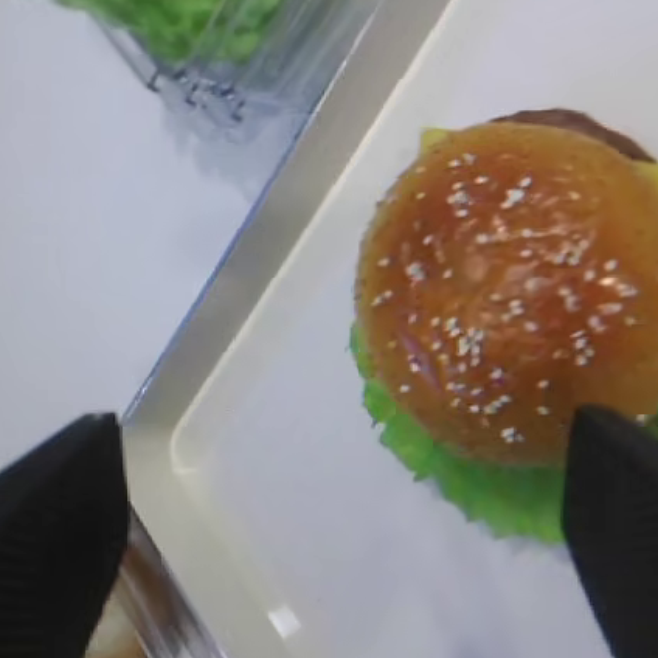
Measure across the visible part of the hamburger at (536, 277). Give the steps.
True span ≈ 13.1 cm
Opposite edges: (514, 536), (551, 109)
Span in pixels = sqrt((551 - 514)^2 + (536 - 109)^2) = 429 px
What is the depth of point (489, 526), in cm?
24.7
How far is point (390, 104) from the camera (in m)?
0.293
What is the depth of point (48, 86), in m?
0.439
